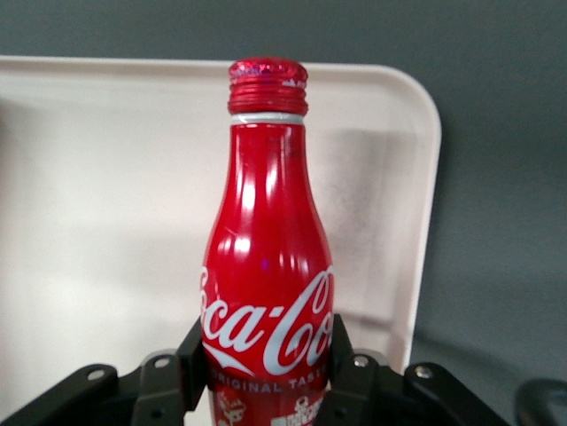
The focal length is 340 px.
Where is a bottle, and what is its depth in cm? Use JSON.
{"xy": [267, 279], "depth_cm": 10.6}
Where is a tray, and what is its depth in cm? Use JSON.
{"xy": [115, 145], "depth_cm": 22.5}
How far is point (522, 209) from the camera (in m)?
0.165
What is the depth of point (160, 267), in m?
0.211
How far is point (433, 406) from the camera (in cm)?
8.7
